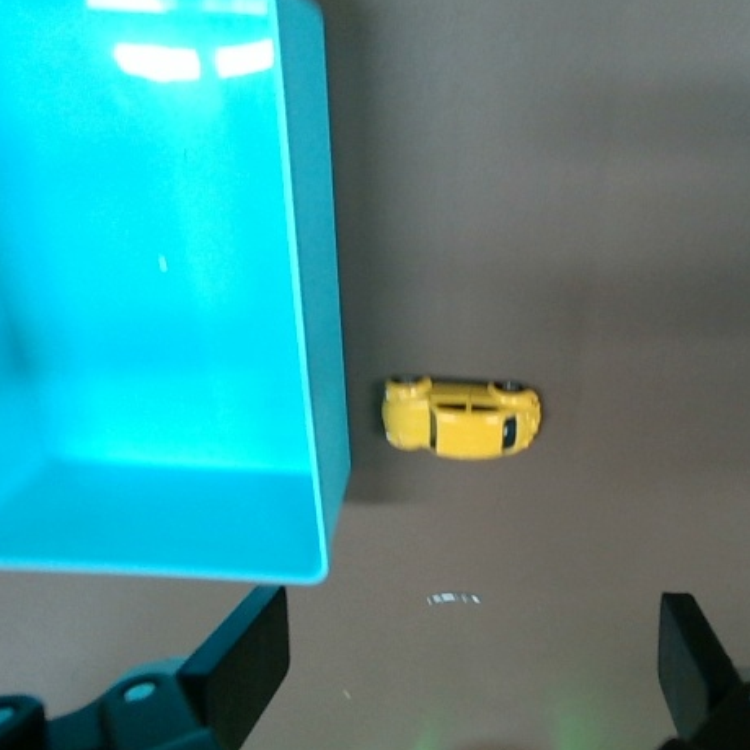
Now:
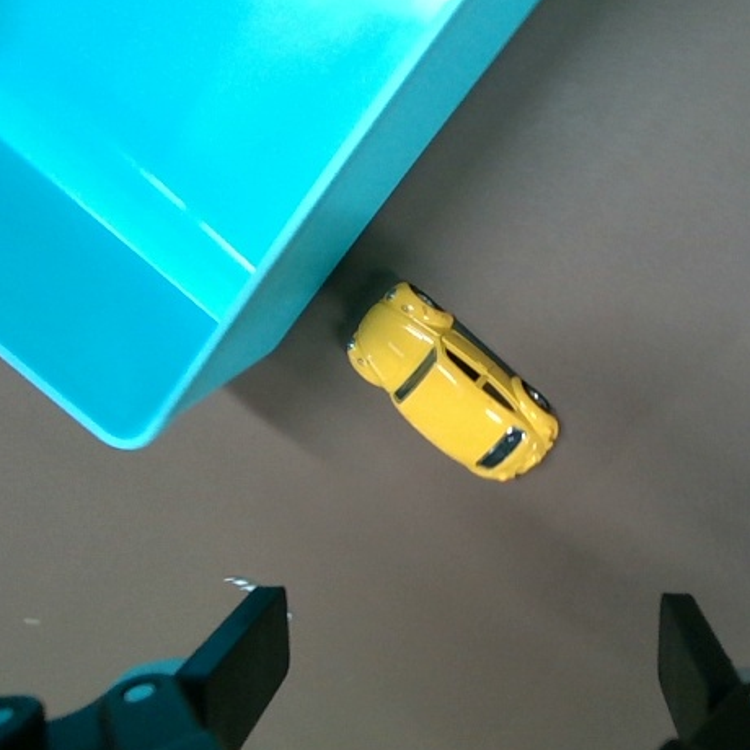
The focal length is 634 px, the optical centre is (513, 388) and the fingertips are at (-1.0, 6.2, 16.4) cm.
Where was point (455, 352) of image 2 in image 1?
[443, 401]
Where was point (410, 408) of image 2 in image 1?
[443, 448]
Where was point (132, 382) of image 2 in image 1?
[295, 542]
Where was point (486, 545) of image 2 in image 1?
[549, 485]
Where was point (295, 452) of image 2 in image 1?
[408, 508]
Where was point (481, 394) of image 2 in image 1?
[474, 413]
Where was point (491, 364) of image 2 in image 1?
[469, 388]
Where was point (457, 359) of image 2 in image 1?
[446, 405]
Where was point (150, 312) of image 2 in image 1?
[272, 497]
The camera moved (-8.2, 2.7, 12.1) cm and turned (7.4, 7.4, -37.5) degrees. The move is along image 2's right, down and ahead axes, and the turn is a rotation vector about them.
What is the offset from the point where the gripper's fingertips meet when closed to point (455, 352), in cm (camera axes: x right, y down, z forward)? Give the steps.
Match in image 1: (443, 401)
Lens distortion: small
Without the rotation = (443, 401) rotated by (-7.4, -7.4, 37.5) degrees = (344, 406)
Shift in x = 344 - 455 = -111 px
Pixels from centre = 344 - 513 = -169 px
Depth = (focal length × move right - pixels from centre × move ahead) / shift = (634 × (-8.2) - (-169) × 12.1) / (-111) = (-5198.8 - (-2044.9)) / (-111) = -3153.9 / (-111) = 28.4 cm
Right of the camera = (x - centre x) × depth / focal length = (455 - 513) × 28.4 / 634 = -2.6 cm
Down from the camera = (y - centre y) × depth / focal length = (352 - 388) × 28.4 / 634 = -1.6 cm
From the fingertips = (right, down, depth) - fingertips = (-2.6, -1.6, 28.4) - (-1.0, 6.2, 16.4) = (-1.6, -7.8, 12.0) cm
Between the fingers? no
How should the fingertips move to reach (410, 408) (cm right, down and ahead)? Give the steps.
Match in image 1: (443, 448)
Lens distortion: small
Without the rotation = (443, 448) rotated by (-7.4, -7.4, 37.5) degrees = (313, 444)
Shift in x = 313 - 410 = -97 px
Pixels from centre = 313 - 513 = -200 px
Depth = (focal length × move right - pixels from centre × move ahead) / shift = (634 × (-8.2) - (-200) × 12.1) / (-97) = (-5198.8 - (-2420)) / (-97) = -2778.8 / (-97) = 28.6 cm
Right of the camera = (x - centre x) × depth / focal length = (410 - 513) × 28.6 / 634 = -4.6 cm
Down from the camera = (y - centre y) × depth / focal length = (408 - 388) × 28.6 / 634 = 0.9 cm
From the fingertips = (right, down, depth) - fingertips = (-4.6, 0.9, 28.6) - (-1.0, 6.2, 16.4) = (-3.6, -5.3, 12.2) cm
Between the fingers? no
